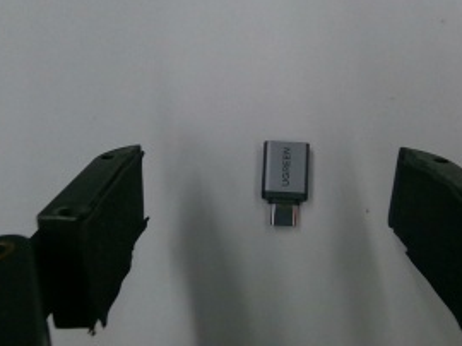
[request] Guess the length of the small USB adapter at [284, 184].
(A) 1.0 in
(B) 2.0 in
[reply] (A)
